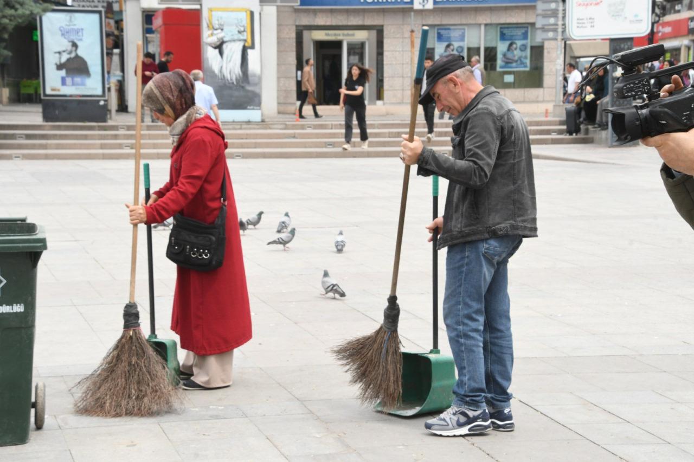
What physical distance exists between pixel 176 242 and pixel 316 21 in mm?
27449

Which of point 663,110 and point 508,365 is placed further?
point 508,365

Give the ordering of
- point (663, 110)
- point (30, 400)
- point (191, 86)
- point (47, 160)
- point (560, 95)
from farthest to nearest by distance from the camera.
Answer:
point (560, 95) → point (47, 160) → point (191, 86) → point (30, 400) → point (663, 110)

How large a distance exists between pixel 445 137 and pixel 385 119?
4431 millimetres

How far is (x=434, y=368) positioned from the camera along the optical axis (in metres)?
4.78

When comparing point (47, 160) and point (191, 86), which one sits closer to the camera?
point (191, 86)

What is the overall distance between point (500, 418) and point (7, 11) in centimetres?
2118

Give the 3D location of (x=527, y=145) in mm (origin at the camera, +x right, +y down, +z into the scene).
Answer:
(830, -393, 4449)

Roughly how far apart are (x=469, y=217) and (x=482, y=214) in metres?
0.06

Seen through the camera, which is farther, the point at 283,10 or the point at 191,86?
the point at 283,10

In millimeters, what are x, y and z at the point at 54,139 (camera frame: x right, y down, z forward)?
(-6461, -2018, 21344)

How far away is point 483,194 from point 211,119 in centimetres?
177

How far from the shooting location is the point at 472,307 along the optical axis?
4453mm

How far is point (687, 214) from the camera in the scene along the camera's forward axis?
321cm

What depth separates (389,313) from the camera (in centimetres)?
478

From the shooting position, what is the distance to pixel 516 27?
32344 mm

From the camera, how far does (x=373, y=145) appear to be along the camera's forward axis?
72.3ft

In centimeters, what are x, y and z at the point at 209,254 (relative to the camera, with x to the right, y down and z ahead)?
(-73, 12, 508)

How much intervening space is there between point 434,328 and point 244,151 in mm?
16506

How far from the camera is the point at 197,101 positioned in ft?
55.6

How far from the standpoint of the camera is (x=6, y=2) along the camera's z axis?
2320 centimetres

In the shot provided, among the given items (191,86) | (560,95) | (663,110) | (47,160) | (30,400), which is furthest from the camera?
(560,95)

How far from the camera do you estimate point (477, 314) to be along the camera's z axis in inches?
176
